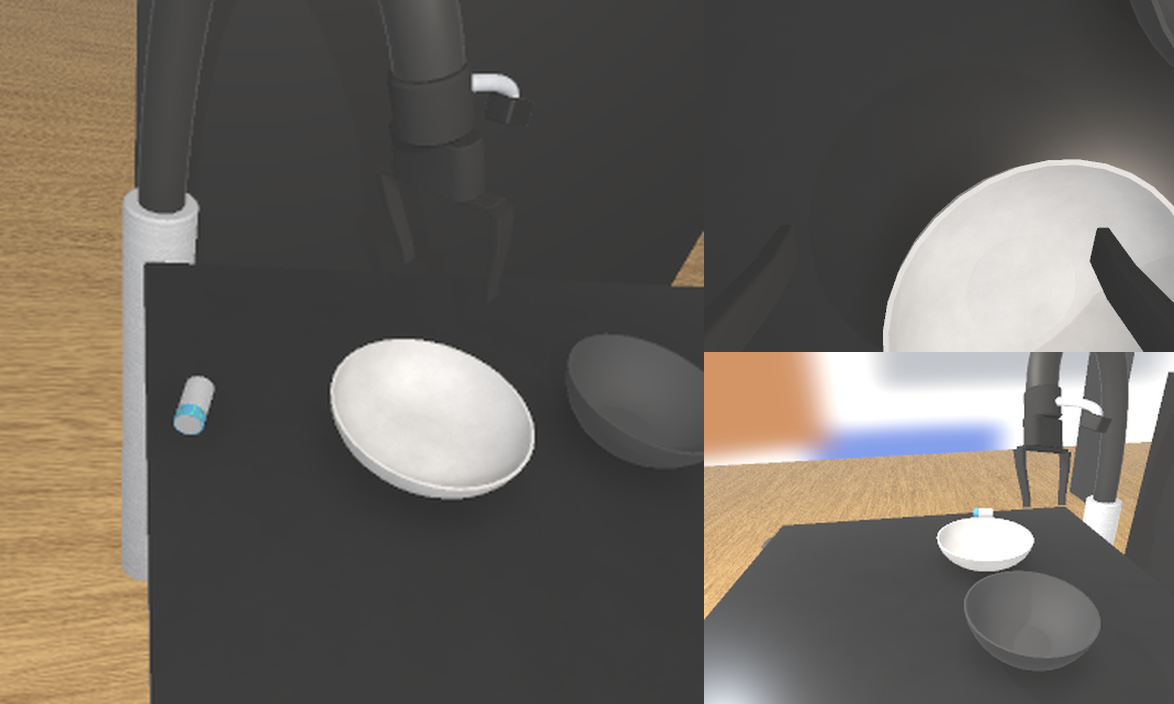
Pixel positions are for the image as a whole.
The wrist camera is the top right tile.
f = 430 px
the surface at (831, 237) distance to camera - 10.3 inches
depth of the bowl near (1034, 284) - 11.3 inches
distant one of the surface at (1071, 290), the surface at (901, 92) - the surface at (1071, 290)
